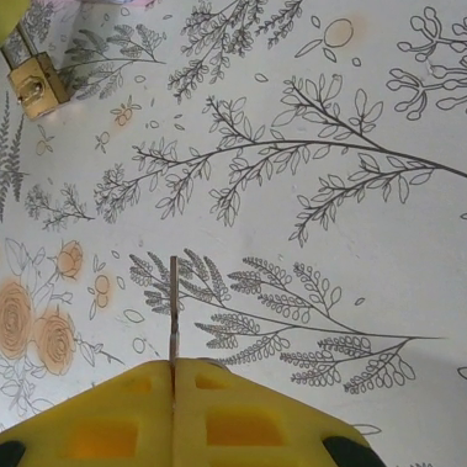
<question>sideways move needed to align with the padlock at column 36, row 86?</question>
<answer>6.2 centimetres to the left</answer>
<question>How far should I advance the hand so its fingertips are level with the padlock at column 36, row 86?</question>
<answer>Approx. 16.1 centimetres</answer>
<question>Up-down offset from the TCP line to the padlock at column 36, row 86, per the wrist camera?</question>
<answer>2.5 centimetres up</answer>
